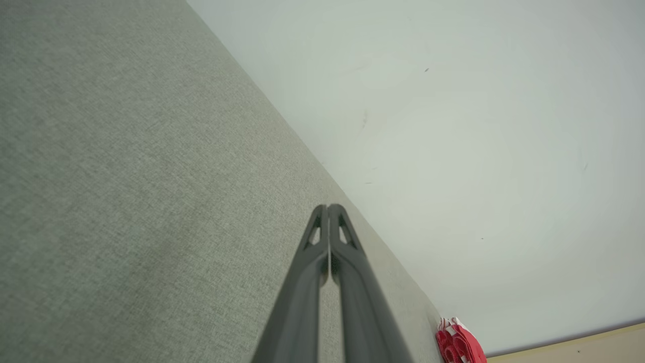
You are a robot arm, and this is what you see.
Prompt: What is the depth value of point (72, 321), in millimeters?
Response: I'd say 96 mm.

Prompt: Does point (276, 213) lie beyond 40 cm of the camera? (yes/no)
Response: No

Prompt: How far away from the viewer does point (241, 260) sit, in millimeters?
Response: About 172 mm from the camera.

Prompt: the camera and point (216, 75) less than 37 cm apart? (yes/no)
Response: Yes

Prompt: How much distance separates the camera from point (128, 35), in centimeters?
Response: Roughly 19.1 cm from the viewpoint.

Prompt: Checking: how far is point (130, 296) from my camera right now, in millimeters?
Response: Estimated at 116 mm.

